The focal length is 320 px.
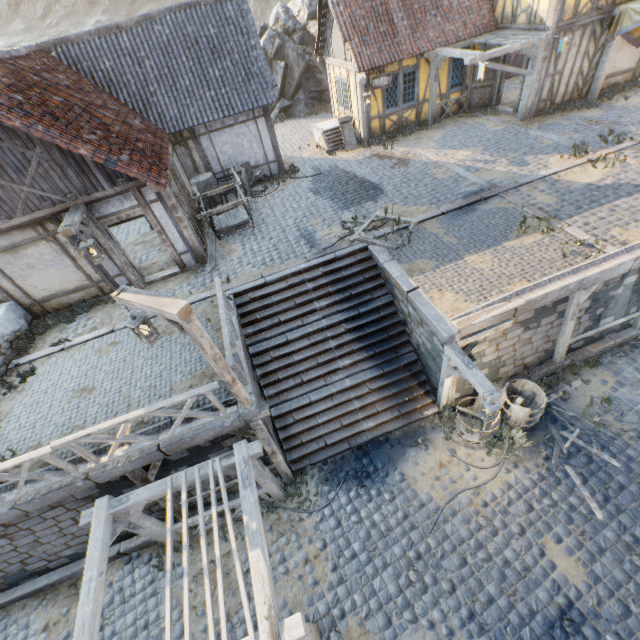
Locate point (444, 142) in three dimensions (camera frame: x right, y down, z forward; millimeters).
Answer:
(5438, -7753, 13977)

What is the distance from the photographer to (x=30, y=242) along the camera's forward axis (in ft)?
28.6

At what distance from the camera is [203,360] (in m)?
7.87

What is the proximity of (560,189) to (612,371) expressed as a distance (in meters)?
5.68

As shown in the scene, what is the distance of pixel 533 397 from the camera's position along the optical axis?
8.51m

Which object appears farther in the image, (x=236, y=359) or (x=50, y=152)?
(x=50, y=152)

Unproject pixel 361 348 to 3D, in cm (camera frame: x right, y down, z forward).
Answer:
(122, 84, 943)

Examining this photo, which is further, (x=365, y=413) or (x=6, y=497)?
(x=365, y=413)

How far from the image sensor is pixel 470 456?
8.33 metres

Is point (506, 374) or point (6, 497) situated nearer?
point (6, 497)

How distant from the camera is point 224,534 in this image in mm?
7957

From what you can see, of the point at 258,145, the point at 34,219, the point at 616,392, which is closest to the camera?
the point at 34,219

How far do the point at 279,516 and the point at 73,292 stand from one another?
909 cm

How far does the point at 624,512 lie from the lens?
700 centimetres

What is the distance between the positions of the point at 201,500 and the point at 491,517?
6432 mm

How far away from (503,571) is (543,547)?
1031 millimetres

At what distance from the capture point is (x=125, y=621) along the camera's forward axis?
7.32m

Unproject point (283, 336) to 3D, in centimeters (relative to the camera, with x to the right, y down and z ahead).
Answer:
(-107, 48, 939)

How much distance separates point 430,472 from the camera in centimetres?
824

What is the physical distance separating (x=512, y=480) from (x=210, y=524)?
7.65 meters

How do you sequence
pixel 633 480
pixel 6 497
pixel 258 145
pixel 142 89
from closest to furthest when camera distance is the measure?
1. pixel 6 497
2. pixel 633 480
3. pixel 142 89
4. pixel 258 145

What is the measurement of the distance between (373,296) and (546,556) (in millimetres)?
7116

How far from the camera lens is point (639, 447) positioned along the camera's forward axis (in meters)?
7.78
